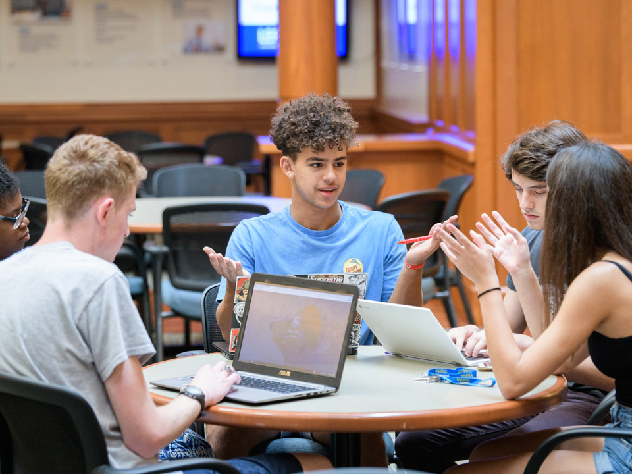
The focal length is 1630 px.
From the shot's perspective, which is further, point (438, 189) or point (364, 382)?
point (438, 189)

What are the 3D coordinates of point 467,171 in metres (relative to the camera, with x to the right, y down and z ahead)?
(0.99, -0.43, 10.69)

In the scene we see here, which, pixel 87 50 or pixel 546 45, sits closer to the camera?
pixel 546 45

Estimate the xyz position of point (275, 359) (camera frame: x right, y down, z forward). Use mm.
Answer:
(-94, 283, 3783)

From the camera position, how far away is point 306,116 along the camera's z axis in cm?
482

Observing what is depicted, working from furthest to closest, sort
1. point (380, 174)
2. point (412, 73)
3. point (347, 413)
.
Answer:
point (412, 73)
point (380, 174)
point (347, 413)

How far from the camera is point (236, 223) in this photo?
24.8ft

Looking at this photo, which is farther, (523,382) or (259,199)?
(259,199)

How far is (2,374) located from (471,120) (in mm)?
8067

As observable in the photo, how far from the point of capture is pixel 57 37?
18852 mm

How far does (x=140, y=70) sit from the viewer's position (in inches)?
753

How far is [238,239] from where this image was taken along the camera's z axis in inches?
191

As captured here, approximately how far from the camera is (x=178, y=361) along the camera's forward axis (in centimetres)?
426

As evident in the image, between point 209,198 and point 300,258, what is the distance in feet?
17.1

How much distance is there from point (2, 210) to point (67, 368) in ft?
4.75

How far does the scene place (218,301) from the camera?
4.75 meters

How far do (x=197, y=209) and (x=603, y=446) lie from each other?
3.89 metres

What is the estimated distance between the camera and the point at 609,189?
11.7 ft

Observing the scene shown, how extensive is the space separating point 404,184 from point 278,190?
39.2 inches

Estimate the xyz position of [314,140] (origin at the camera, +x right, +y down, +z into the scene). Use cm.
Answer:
(0, -28, 476)

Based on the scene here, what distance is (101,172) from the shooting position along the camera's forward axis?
10.4 ft

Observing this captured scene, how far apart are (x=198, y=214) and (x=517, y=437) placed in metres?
3.84

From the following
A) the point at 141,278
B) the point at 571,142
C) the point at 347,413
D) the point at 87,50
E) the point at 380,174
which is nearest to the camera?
the point at 347,413
